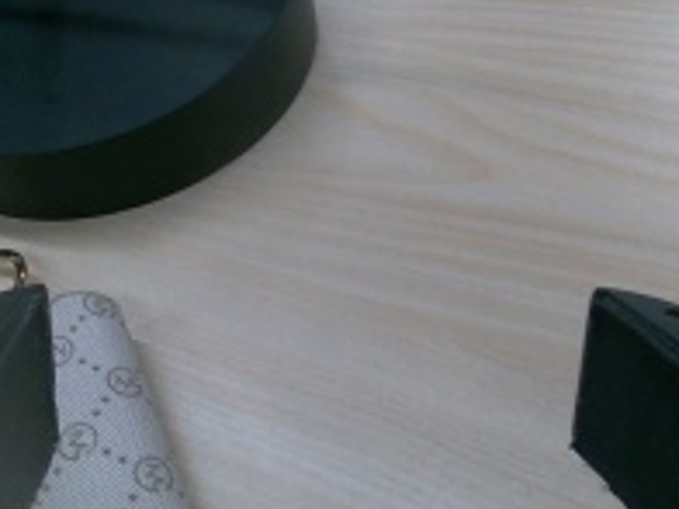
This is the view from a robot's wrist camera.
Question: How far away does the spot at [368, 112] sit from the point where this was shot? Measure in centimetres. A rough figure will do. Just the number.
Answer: 24

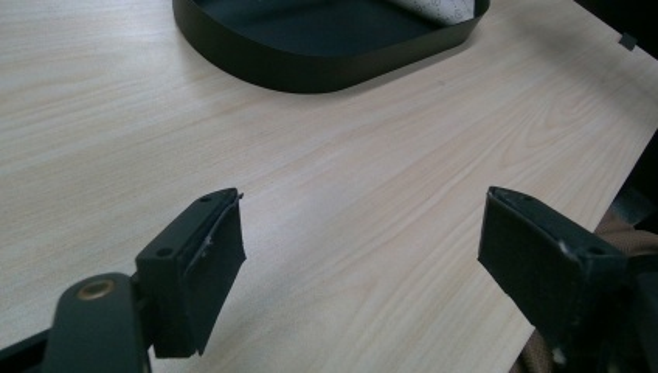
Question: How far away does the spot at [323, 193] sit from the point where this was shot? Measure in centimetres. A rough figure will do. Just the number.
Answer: 18

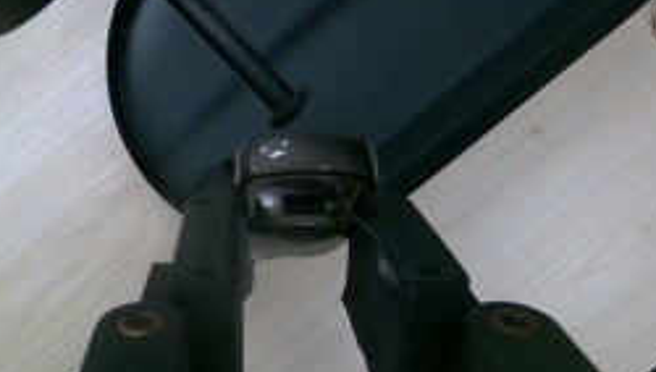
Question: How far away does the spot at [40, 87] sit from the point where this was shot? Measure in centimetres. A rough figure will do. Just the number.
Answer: 25

